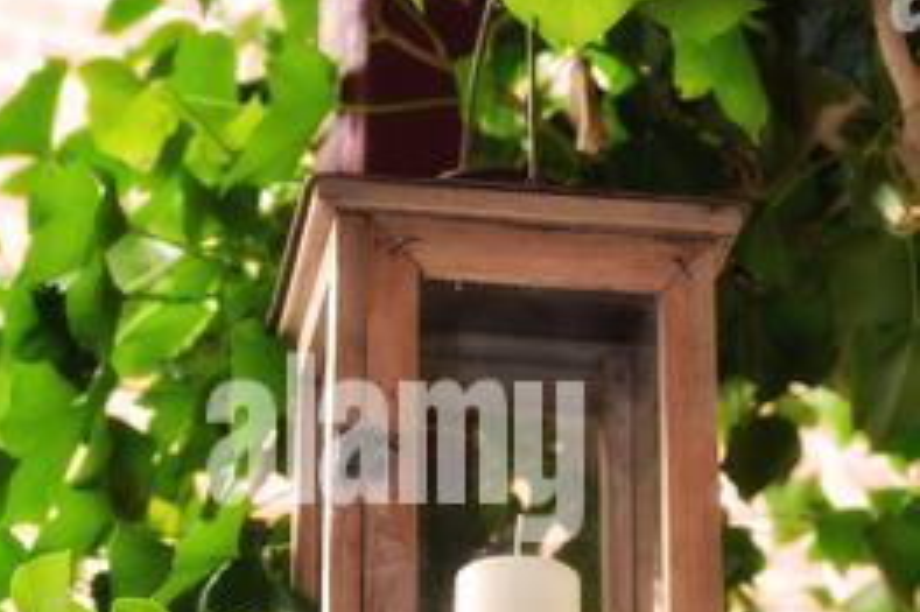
**What would a ruler say the lantern roof is, lengthwise?
A. 21 centimetres
B. 60 centimetres
C. 103 centimetres
D. 35 centimetres**
A

**What is the distance between the camera and the lantern glass panel at column 540, row 477?
A. 185 centimetres
B. 295 centimetres
C. 116 centimetres
D. 470 centimetres**
A

